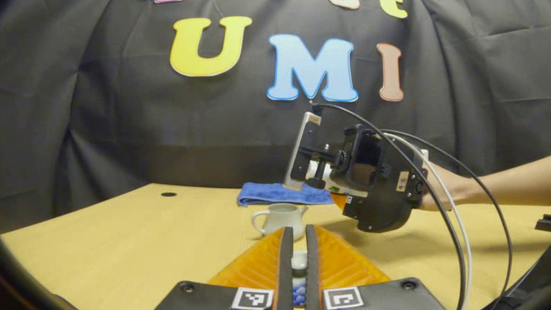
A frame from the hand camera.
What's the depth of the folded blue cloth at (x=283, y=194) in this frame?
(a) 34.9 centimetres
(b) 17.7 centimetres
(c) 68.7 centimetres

(c) 68.7 centimetres

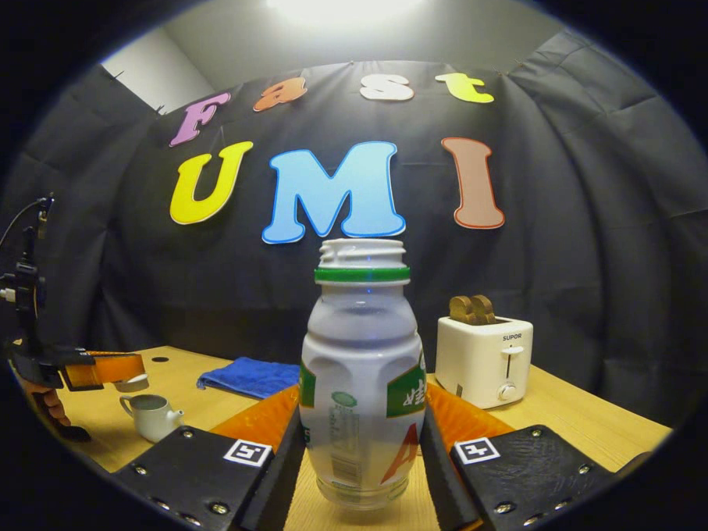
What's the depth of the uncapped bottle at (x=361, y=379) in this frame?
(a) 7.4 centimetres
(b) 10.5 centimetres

(a) 7.4 centimetres

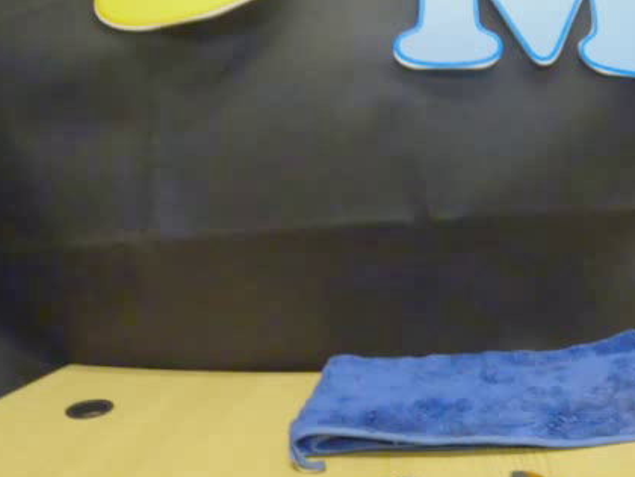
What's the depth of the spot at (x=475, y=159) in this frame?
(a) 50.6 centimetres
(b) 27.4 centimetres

(a) 50.6 centimetres

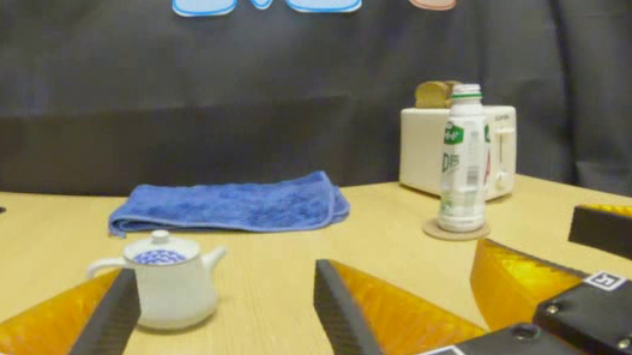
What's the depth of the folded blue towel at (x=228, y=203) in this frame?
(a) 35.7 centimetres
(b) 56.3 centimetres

(b) 56.3 centimetres

